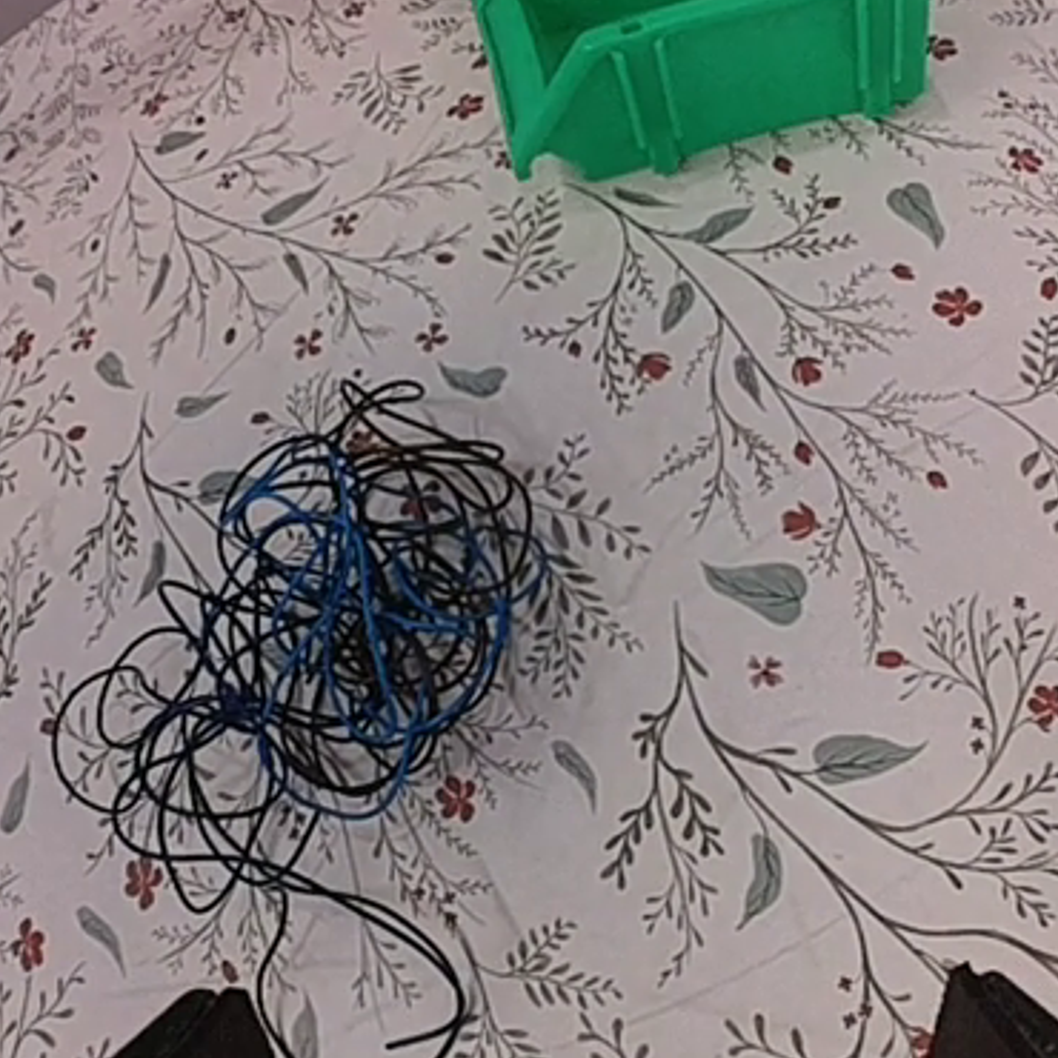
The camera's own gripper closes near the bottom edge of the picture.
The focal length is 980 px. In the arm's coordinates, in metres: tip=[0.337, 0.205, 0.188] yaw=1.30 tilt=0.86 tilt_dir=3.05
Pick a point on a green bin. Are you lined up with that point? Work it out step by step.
Green bin: at (653, 50)
Spot straight below the gripper: (722, 969)
Error right in the image ≈ 0.004 m
Error up in the image ≈ 0.289 m
Image right, in the arm's axes = (cos(yaw), sin(yaw)) = (cos(1.30), sin(1.30)) = (0.267, 0.964)
Image up, in the arm's axes = (-sin(yaw), cos(yaw)) = (-0.964, 0.267)
Move = error right · image right + error up · image up = 0.004 · (0.267, 0.964) + 0.289 · (-0.964, 0.267) = (-0.278, 0.081) m
Goal = tip + move = (0.337, 0.205) + (-0.278, 0.081) = (0.059, 0.286) m
Distance to move = √((-0.278)² + 0.081²) = 0.290 m
Lined up (within 0.02 m)? 0.290 ≥ 0.02, so no
